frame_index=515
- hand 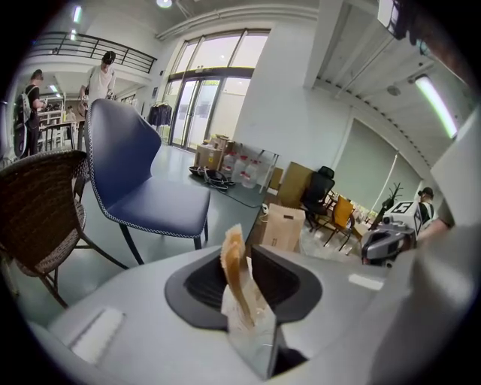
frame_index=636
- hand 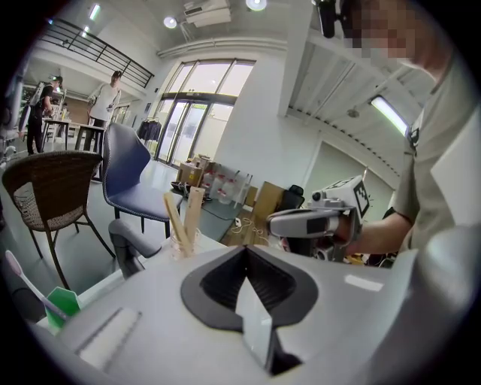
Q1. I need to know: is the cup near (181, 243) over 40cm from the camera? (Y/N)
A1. N

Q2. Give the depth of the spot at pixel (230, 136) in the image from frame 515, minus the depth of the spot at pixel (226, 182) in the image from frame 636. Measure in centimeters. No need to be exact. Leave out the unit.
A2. 42

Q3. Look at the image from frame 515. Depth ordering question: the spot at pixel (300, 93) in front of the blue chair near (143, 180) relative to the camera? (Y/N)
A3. N

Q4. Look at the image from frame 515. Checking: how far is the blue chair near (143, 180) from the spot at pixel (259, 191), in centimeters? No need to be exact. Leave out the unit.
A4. 184

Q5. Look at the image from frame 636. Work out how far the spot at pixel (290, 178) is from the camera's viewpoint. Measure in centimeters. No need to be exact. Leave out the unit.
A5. 259

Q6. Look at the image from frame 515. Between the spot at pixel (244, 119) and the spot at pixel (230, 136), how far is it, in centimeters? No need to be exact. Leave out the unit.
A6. 59

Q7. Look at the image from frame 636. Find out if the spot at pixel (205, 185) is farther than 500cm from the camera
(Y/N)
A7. N

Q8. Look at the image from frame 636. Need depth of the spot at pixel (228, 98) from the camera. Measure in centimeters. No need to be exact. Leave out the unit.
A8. 277

